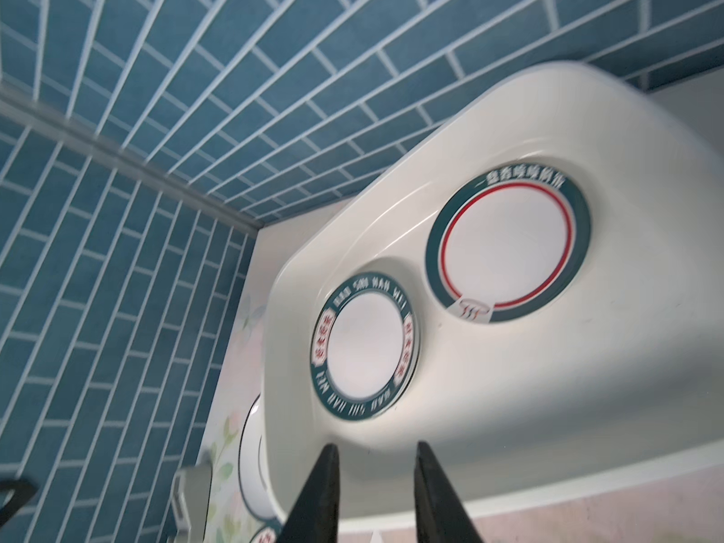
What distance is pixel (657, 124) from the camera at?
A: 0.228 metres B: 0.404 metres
A: 0.228 metres
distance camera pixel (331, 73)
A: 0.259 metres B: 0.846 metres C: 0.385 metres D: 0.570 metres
C: 0.385 metres
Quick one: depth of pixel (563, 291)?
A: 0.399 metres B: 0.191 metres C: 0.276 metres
C: 0.276 metres
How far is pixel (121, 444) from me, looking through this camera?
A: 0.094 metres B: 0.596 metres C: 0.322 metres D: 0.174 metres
B: 0.596 metres
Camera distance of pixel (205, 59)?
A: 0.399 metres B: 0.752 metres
A: 0.399 metres
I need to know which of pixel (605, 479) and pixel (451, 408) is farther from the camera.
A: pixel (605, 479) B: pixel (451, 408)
B: pixel (451, 408)
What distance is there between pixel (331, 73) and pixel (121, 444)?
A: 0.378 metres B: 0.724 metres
B: 0.724 metres
